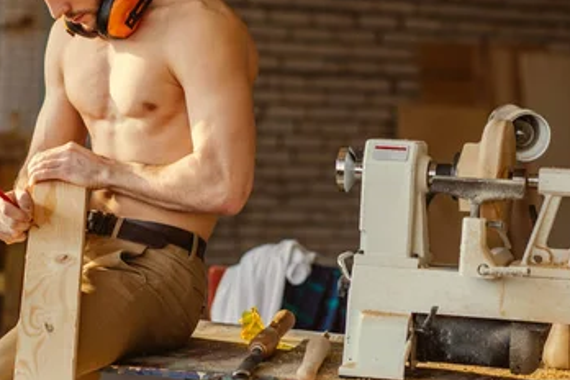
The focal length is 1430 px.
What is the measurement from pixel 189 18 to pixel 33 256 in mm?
728

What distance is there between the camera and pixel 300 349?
325 centimetres

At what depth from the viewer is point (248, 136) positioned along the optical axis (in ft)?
10.5

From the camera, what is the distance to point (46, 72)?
355 centimetres

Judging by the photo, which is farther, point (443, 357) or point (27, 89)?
point (27, 89)

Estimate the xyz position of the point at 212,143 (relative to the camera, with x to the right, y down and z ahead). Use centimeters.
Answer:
(-16, -10, 314)

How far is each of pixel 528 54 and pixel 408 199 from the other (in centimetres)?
770

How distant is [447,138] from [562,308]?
722 cm

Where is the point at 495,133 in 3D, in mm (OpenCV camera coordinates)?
(413, -111, 2841)

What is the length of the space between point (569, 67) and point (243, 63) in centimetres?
746

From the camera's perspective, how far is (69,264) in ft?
9.22

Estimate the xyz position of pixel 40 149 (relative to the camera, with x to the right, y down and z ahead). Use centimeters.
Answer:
(-60, -10, 350)

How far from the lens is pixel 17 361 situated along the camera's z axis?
2.74 metres

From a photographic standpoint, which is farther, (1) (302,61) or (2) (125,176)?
(1) (302,61)

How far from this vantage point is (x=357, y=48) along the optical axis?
1016 centimetres

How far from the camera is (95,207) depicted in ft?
10.9

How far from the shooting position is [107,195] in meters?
3.31

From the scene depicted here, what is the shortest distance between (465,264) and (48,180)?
849 mm

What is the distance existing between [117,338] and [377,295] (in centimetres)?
54

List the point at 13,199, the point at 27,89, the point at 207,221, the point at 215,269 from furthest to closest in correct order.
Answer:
the point at 27,89, the point at 215,269, the point at 207,221, the point at 13,199

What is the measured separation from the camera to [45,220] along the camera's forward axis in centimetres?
284

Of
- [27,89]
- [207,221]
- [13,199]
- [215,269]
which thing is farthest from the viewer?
[27,89]

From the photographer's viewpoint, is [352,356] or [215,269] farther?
[215,269]
